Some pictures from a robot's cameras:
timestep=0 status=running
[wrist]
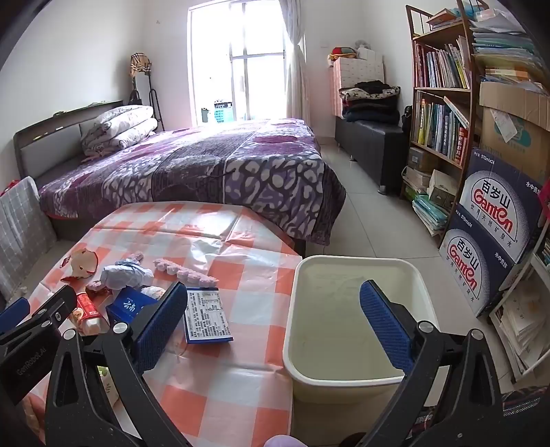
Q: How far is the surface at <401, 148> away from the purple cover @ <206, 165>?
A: 100.9 centimetres
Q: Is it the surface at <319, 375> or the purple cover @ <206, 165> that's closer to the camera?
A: the surface at <319, 375>
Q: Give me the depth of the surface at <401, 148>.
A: 96.8 centimetres
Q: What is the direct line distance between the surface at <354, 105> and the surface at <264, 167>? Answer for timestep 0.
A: 139.5 centimetres
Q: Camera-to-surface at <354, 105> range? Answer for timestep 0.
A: 145.6 centimetres
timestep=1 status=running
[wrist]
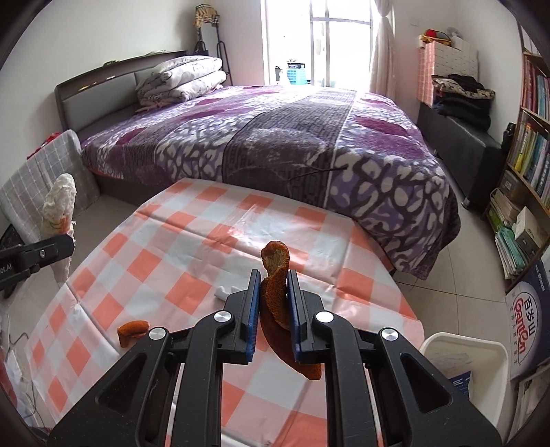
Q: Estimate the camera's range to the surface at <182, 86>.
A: 123.4 centimetres
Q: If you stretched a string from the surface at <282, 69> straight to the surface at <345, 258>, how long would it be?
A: 263.1 centimetres
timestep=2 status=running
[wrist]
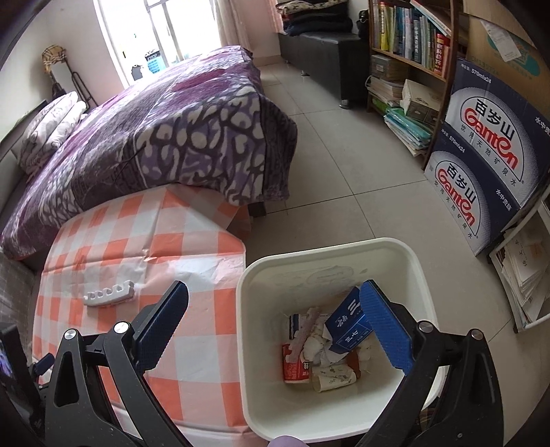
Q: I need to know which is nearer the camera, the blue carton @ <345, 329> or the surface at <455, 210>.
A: the blue carton @ <345, 329>
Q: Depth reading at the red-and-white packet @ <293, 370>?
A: 34.1 centimetres
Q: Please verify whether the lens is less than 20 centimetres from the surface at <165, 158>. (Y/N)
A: N
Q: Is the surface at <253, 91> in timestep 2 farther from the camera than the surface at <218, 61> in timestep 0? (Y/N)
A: N
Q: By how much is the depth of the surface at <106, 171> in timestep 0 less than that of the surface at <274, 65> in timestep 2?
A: 101.5 centimetres
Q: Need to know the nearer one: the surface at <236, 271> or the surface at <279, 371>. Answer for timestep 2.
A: the surface at <236, 271>
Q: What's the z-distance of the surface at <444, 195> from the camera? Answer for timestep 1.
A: 34.5 centimetres
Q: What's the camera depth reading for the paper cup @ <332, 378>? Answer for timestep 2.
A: 30.5 centimetres
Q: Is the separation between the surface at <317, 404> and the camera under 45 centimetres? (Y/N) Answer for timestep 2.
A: Y
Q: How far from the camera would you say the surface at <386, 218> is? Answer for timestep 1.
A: 38.7 centimetres
